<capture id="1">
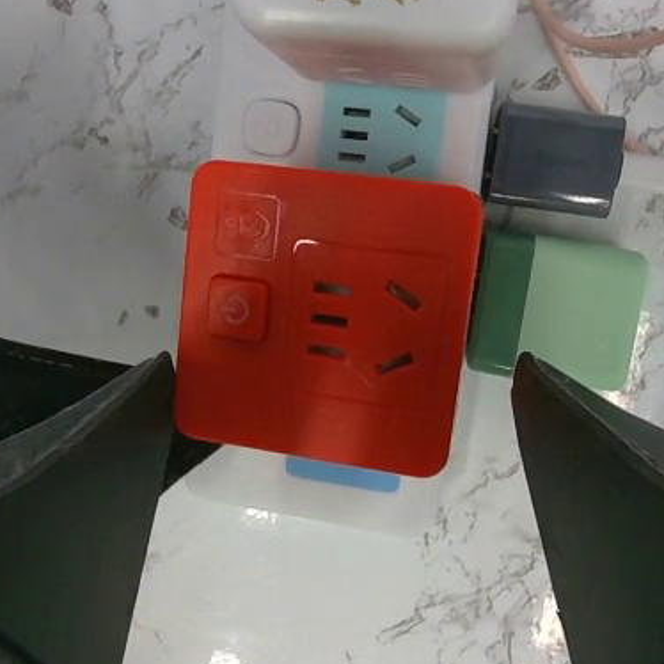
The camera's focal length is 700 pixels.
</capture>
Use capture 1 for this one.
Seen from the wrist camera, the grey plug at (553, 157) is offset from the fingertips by 5.7 cm right.
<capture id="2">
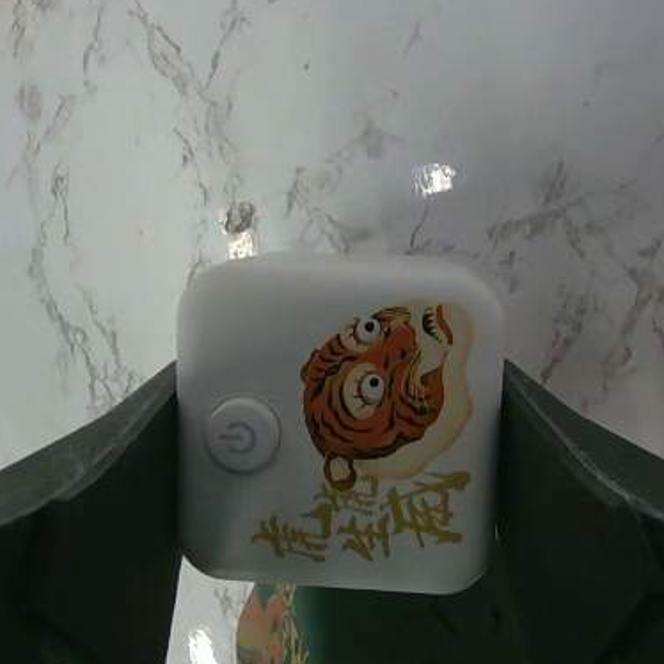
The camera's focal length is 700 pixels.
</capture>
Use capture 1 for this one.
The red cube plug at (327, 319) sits 13.9 cm from the camera.
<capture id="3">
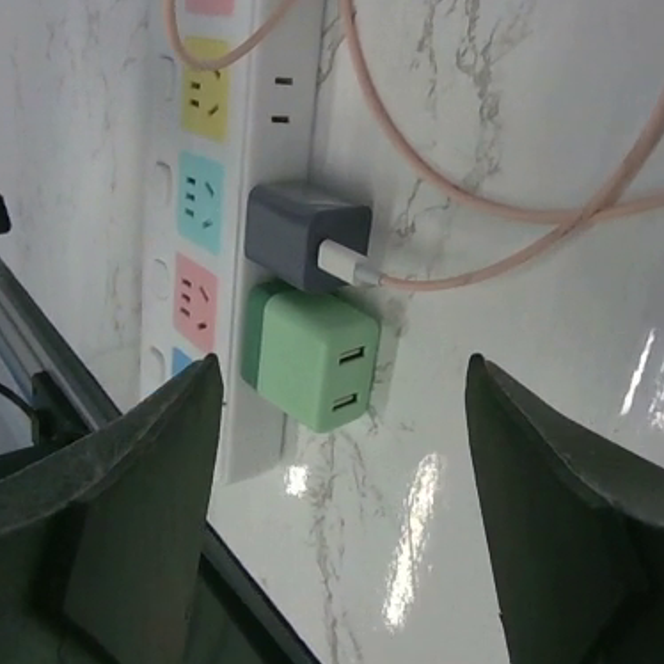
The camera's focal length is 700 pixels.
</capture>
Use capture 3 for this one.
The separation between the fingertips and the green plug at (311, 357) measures 8.0 cm.
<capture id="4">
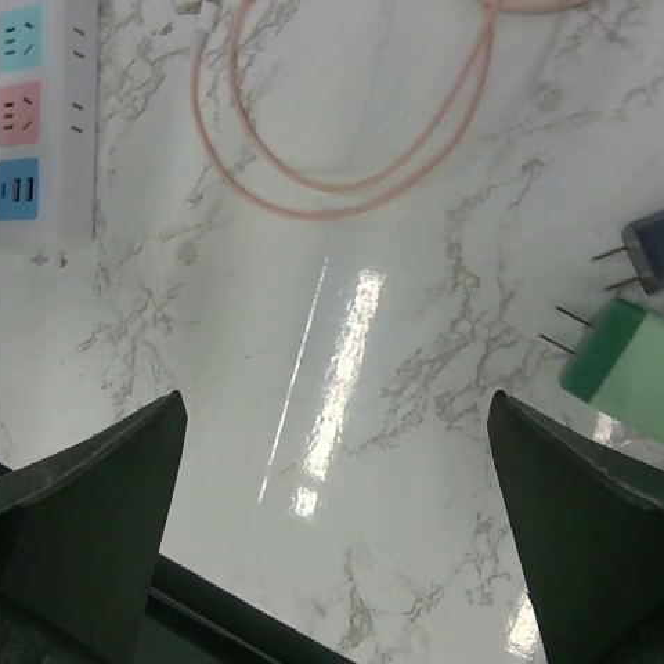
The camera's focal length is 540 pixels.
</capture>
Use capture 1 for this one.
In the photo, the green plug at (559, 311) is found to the right of the gripper.
